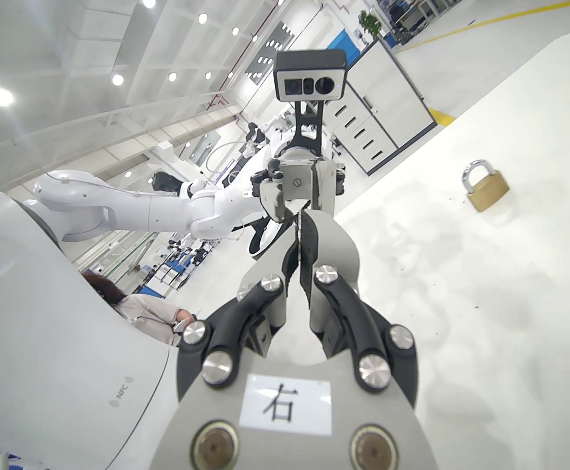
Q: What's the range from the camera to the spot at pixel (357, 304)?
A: 76 mm.
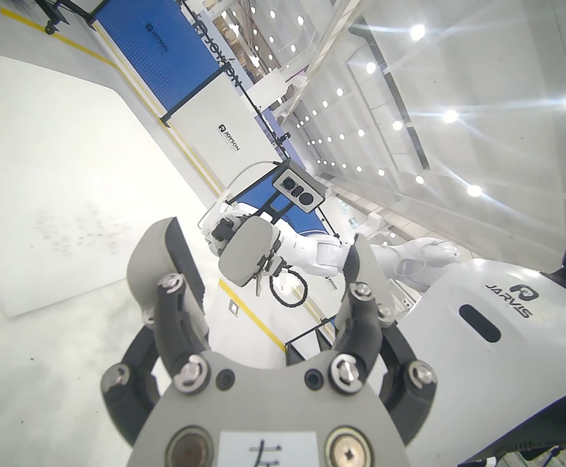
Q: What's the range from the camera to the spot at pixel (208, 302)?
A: 480 mm.
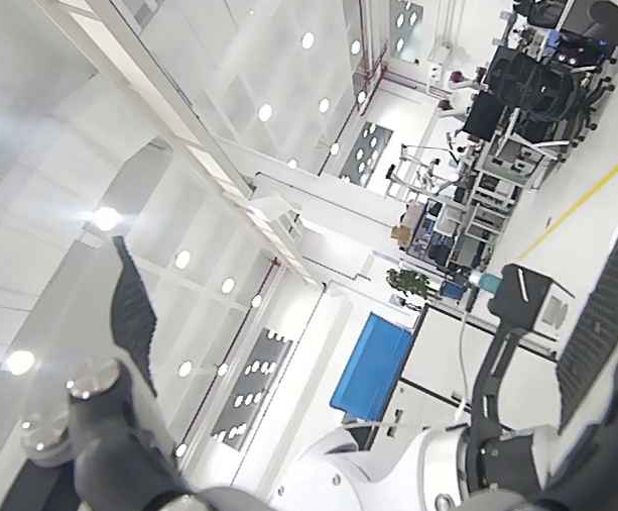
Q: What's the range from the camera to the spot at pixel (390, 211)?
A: 6214 mm.
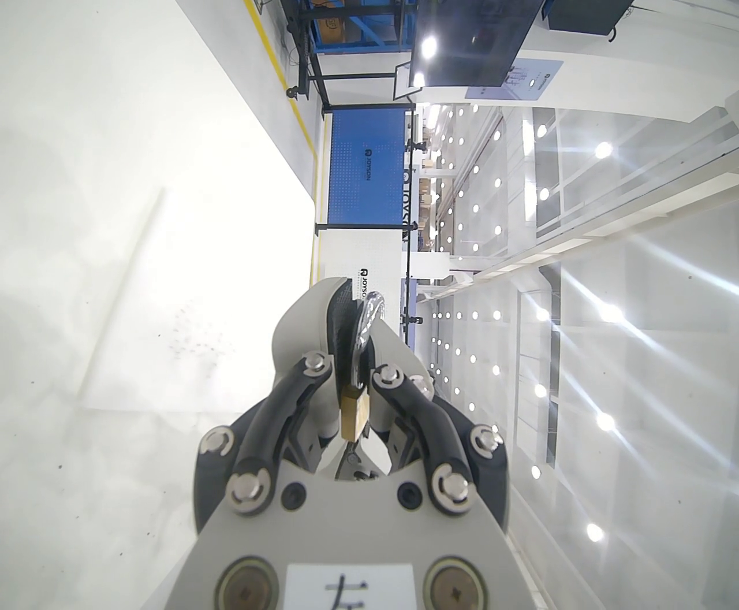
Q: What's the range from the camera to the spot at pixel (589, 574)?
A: 3438 mm.
